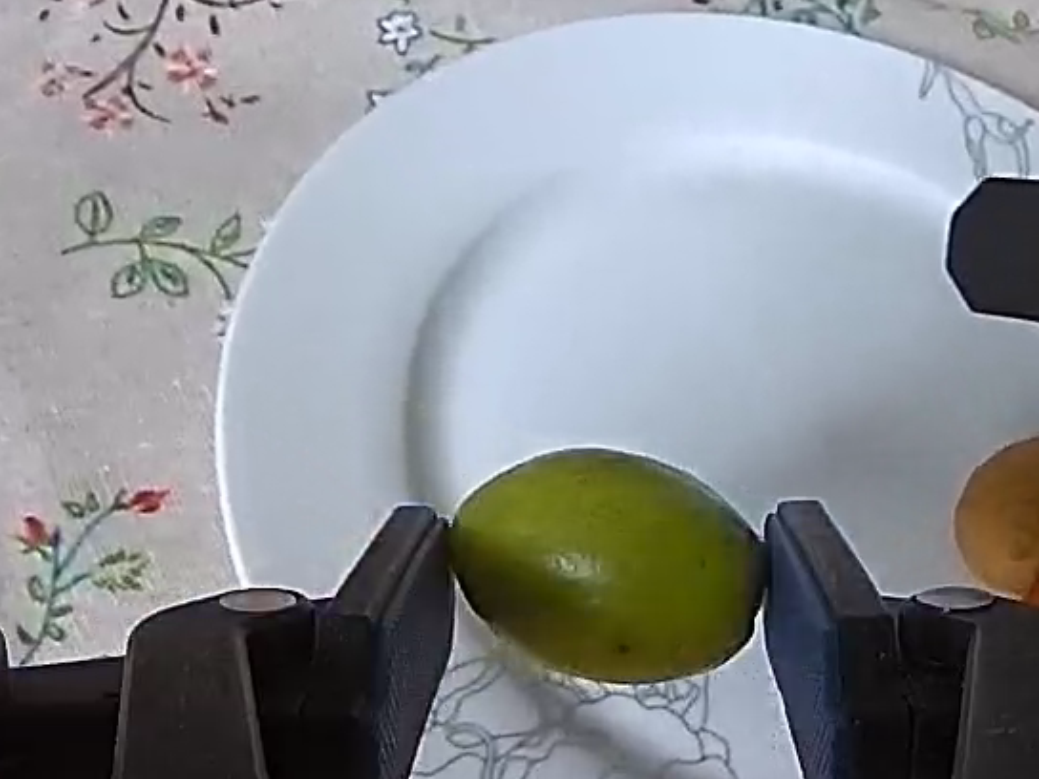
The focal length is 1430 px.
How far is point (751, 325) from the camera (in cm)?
26.3
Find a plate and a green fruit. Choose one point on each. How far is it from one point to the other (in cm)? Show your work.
Plate: pixel (652, 233), depth ≈ 27.2 cm
Green fruit: pixel (598, 562), depth ≈ 14.1 cm
Difference in the image plane ≈ 3.1 cm
Depth difference = 27.2 − 14.1 = 13.1 cm
Total distance = √(difference in the image plane² + depth difference²) = √(3.1² + 13.1²) = 13.5 cm
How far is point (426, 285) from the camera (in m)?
0.248
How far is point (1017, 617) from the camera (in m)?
0.101
